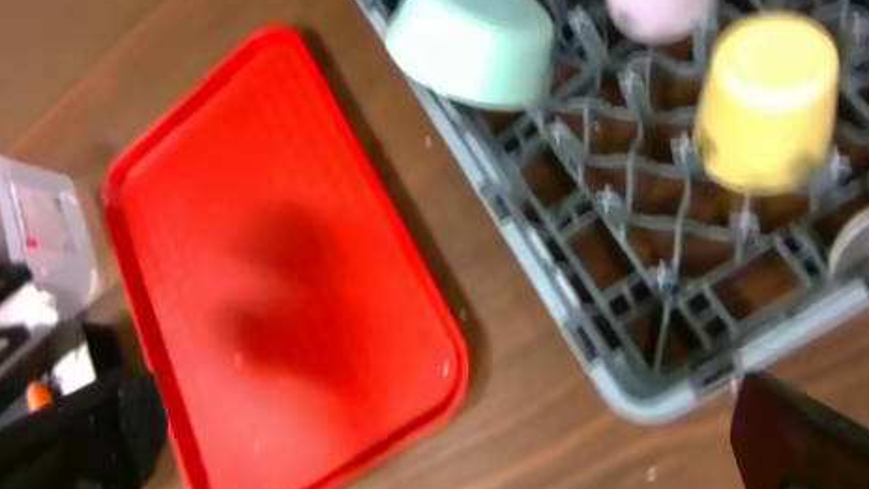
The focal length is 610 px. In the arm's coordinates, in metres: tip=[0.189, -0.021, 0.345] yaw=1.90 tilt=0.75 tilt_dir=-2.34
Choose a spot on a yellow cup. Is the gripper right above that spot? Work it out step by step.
Yellow cup: at (770, 92)
Where the gripper would land: (649, 334)
Offset right in the image ≈ 0.077 m
Offset up in the image ≈ 0.125 m
Image right, in the arm's axes = (cos(yaw), sin(yaw)) = (cos(1.90), sin(1.90)) = (-0.323, 0.946)
Image up, in the arm's axes = (-sin(yaw), cos(yaw)) = (-0.946, -0.323)
Move = offset right × image right + offset up × image up = 0.077 × (-0.323, 0.946) + 0.125 × (-0.946, -0.323) = (-0.143, 0.032) m
Goal = tip + move = (0.189, -0.021) + (-0.143, 0.032) = (0.046, 0.011) m
Length of the move = √((-0.143)² + 0.032²) = 0.147 m
Lined up (within 0.02 m)? 0.147 ≥ 0.02, so no
